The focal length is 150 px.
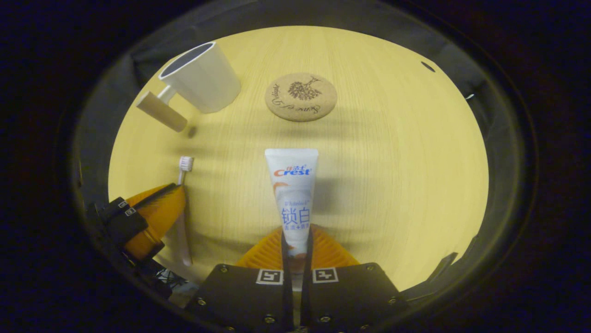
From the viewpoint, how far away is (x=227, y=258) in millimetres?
152

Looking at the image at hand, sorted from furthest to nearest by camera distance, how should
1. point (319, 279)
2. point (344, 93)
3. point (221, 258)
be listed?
1. point (344, 93)
2. point (221, 258)
3. point (319, 279)

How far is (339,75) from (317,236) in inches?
10.41

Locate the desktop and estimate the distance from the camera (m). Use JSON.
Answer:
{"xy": [392, 161], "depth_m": 0.166}

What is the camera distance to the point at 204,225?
0.161 m

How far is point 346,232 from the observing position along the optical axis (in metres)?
0.153

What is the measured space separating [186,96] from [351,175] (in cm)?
23.9

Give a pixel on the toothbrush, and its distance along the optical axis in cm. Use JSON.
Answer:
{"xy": [186, 164], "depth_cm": 17.1}

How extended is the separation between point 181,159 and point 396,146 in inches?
12.32

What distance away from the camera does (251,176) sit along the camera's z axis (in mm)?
170

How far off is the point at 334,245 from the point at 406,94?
0.308m

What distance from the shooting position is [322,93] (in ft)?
0.595

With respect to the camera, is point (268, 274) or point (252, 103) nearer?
point (268, 274)

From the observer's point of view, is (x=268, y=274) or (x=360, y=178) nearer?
(x=268, y=274)

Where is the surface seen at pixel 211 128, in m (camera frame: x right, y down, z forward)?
(-0.126, -0.070, 0.186)

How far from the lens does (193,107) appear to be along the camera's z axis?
19.8 centimetres

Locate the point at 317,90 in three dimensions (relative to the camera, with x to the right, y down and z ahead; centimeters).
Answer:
(3.0, -12.8, 18.2)

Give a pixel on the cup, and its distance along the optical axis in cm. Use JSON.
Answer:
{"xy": [201, 83], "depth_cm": 12.0}

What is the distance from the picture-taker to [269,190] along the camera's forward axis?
0.167m

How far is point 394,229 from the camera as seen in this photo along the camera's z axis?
0.150 metres

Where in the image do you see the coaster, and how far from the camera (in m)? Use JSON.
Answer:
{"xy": [301, 96], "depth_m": 0.180}
